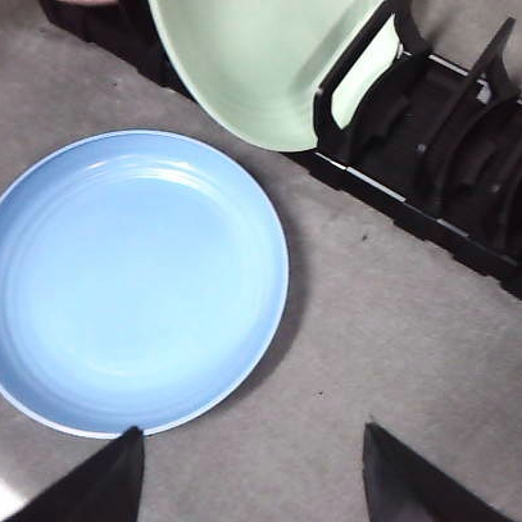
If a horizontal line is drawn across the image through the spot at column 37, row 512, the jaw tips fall above it.
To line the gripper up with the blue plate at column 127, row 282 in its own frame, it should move 80 millimeters left and 49 millimeters down.
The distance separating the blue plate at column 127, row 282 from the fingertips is 268 millimeters.
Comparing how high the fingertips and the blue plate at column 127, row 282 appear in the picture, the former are lower.
